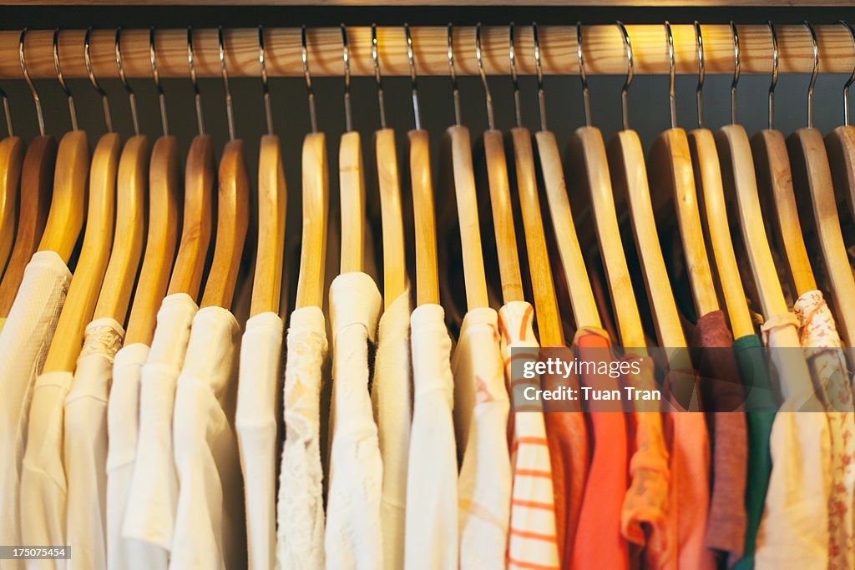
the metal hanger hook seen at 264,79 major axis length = 6 cm
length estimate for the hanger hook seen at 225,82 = 7 cm
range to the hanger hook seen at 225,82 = 54 cm
